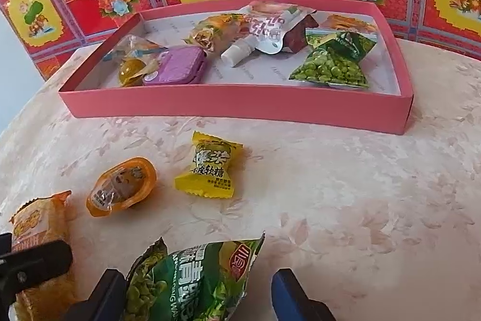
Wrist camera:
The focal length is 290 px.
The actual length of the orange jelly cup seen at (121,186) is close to 0.048 m.
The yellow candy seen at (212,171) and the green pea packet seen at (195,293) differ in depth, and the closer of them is the green pea packet.
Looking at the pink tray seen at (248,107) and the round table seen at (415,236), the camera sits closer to the round table.
